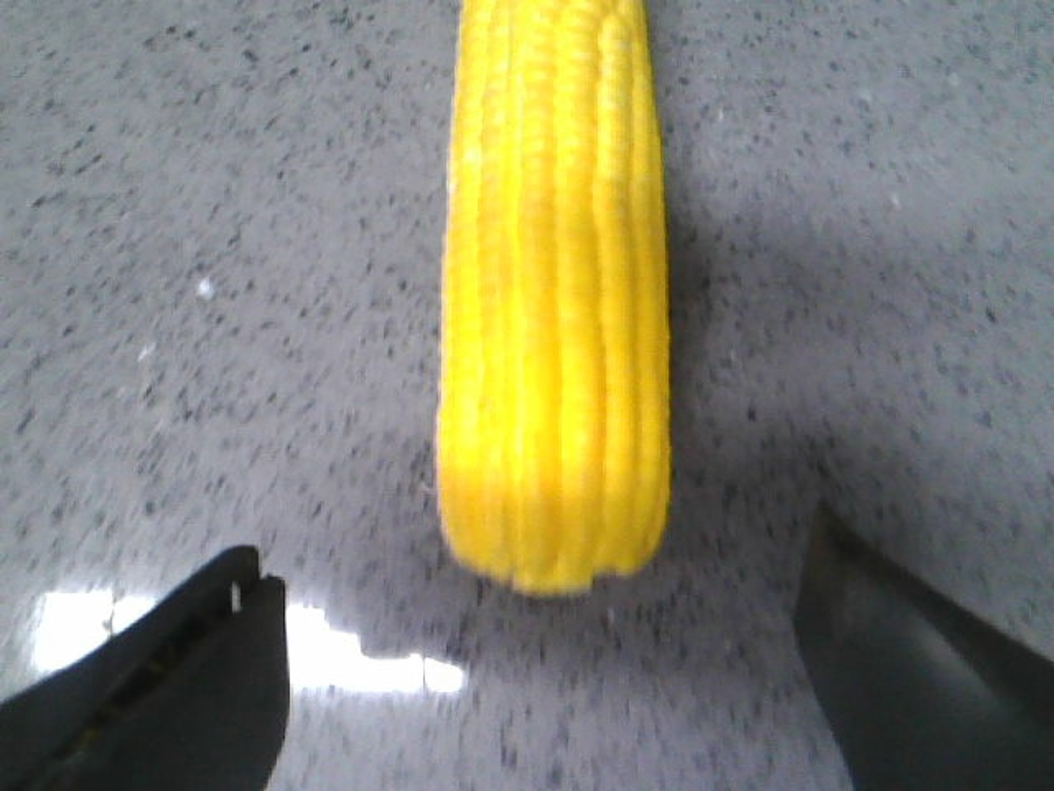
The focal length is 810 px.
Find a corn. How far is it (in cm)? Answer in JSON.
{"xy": [554, 388], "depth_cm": 16.0}
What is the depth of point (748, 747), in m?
0.195
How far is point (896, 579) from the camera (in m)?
0.096
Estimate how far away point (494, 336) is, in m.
0.164
